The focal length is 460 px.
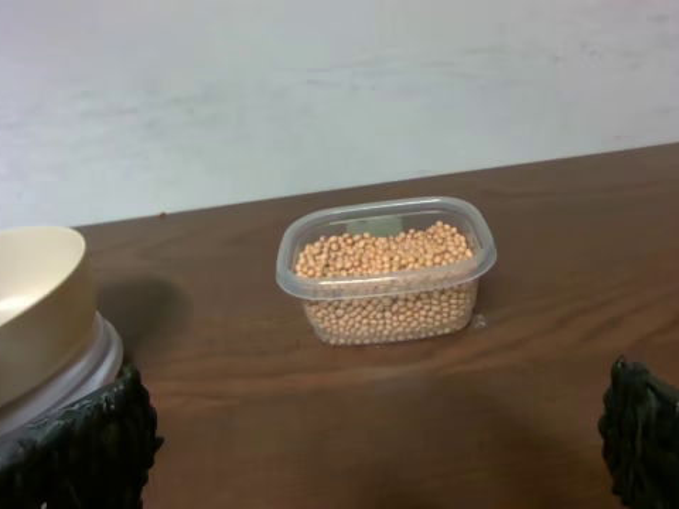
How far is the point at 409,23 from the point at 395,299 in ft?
1.17

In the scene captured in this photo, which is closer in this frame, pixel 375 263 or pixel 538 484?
pixel 538 484

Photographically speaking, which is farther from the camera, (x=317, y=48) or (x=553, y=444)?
(x=317, y=48)

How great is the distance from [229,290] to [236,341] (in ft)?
0.26

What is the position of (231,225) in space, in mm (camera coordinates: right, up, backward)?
(-133, 36, -580)

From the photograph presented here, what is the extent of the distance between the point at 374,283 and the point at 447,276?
0.05 m

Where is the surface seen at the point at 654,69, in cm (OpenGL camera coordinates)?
(40.0, 23.5, -55.0)

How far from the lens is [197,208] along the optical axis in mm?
627

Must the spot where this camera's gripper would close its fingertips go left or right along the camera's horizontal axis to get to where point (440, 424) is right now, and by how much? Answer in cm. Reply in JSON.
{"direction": "right", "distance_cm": 5.7}

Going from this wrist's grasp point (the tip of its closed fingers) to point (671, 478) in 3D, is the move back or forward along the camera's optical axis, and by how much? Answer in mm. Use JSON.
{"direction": "back", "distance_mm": 18}

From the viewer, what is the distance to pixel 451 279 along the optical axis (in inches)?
12.11

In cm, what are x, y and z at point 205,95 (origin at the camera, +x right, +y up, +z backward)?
(-15.6, 18.7, -54.9)

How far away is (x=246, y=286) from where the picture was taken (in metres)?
0.46

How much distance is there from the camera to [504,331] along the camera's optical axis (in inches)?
13.59

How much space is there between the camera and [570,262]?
0.41m

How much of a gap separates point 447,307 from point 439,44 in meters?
0.35

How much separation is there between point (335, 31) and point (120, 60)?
0.794 ft

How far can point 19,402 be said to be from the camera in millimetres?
298

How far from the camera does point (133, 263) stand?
53.4cm

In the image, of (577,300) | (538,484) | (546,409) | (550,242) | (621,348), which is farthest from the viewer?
(550,242)

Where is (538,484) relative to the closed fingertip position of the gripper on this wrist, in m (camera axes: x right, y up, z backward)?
(0.101, -0.090, -0.145)

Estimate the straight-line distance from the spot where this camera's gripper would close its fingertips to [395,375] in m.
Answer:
0.24

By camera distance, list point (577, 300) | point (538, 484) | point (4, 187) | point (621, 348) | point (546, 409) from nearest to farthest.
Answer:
point (538, 484), point (546, 409), point (621, 348), point (577, 300), point (4, 187)

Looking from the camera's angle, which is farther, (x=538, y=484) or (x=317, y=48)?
(x=317, y=48)

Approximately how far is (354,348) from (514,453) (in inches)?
5.48

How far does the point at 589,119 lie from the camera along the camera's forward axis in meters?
0.58

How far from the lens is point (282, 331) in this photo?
38.7 centimetres
